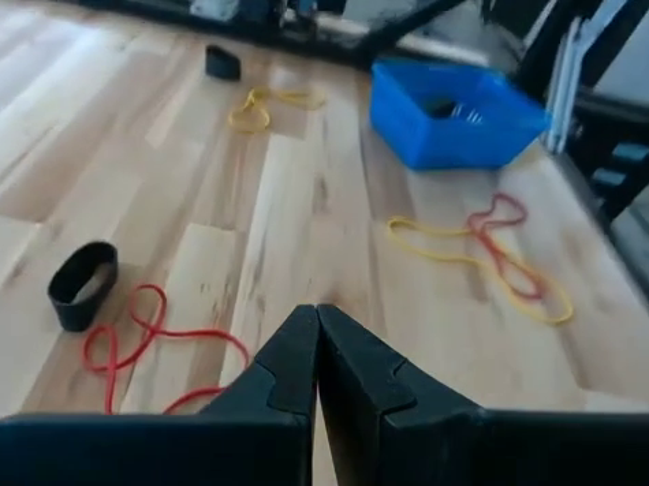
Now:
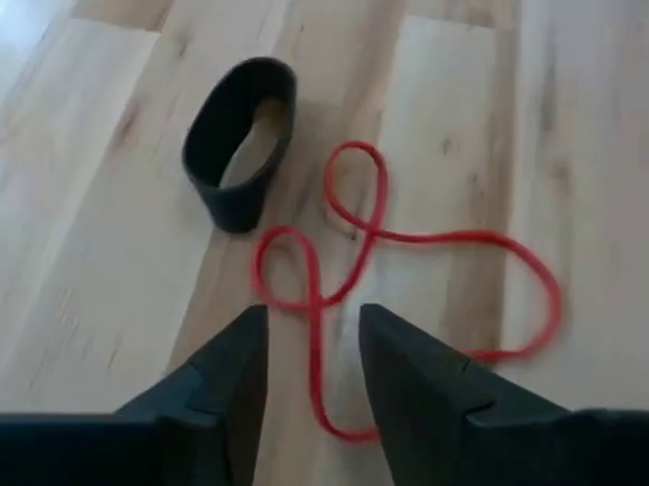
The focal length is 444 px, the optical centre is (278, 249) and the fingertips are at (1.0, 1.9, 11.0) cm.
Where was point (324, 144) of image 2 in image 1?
[132, 286]
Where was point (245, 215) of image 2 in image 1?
[82, 321]
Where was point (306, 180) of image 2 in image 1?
[121, 306]
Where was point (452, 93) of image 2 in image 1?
[209, 262]
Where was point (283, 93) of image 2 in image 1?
[111, 259]
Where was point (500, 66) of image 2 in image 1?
[237, 249]
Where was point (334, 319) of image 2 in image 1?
[122, 375]
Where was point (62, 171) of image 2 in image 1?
out of view
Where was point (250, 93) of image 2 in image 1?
[92, 258]
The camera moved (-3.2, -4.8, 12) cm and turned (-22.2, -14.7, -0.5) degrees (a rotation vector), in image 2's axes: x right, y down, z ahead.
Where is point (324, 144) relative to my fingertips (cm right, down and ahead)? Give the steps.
In image 1: (132, 286)
Lens distortion: small
Corrected for the turn = (132, 286) rotated by (22.2, 14.7, 0.5) degrees = (249, 110)
Shift in x = 249 - 324 = -75 px
Pixels from centre = 249 - 278 = -29 px
Depth = (focal length * move right - pixels from centre * move ahead) / shift = (444 * (-3.2) - (-29) * 12) / (-75) = (-1420.8 - (-348)) / (-75) = -1072.8 / (-75) = 14.3 cm
Right of the camera = (x - centre x) * depth / focal length = (324 - 278) * 14.3 / 444 = 1.5 cm
Down from the camera = (y - centre y) * depth / focal length = (144 - 249) * 14.3 / 444 = -3.4 cm
Offset = (right, down, depth) - fingertips = (1.5, -3.4, 14.3) - (1.0, 1.9, 11.0) = (0.5, -5.3, 3.3) cm
Between the fingers? no
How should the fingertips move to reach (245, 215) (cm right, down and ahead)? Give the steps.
In image 1: (82, 321)
Lens distortion: small
Corrected for the turn = (82, 321) rotated by (22.2, 14.7, 0.5) degrees = (206, 146)
Shift in y = 146 - 215 = -69 px
Pixels from centre = 146 - 249 = -103 px
Depth = (focal length * move down - pixels from centre * move ahead) / shift = (444 * (-4.8) - (-103) * 12) / (-69) = (-2131.2 - (-1236)) / (-69) = -895.2 / (-69) = 13.0 cm
Right of the camera = (x - centre x) * depth / focal length = (245 - 278) * 13.0 / 444 = -1.0 cm
Down from the camera = (y - centre y) * depth / focal length = (215 - 249) * 13.0 / 444 = -1.0 cm
Offset = (right, down, depth) - fingertips = (-1.0, -1.0, 13.0) - (1.0, 1.9, 11.0) = (-2.0, -2.9, 2.0) cm
Between the fingers? no
